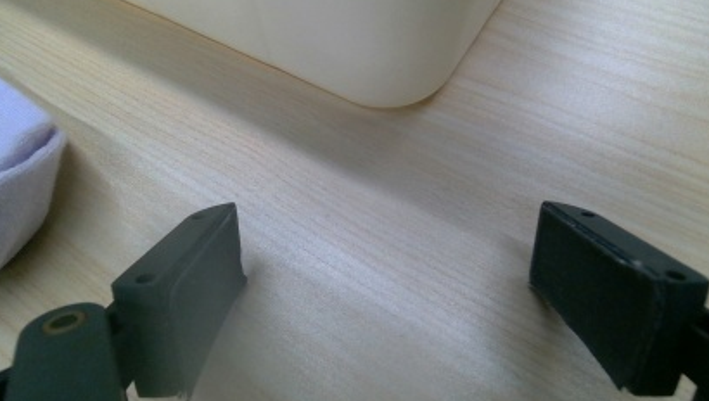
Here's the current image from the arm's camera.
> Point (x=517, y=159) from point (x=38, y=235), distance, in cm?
I'd say 14.6 centimetres.
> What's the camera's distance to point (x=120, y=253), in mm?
The depth is 106 millimetres.
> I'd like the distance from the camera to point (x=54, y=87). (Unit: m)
It's 0.137 metres away.
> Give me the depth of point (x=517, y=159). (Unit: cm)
11.9 centimetres, roughly.
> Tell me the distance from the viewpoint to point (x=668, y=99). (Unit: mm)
Around 132 millimetres.
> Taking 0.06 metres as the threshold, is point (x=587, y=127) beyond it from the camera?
Yep.
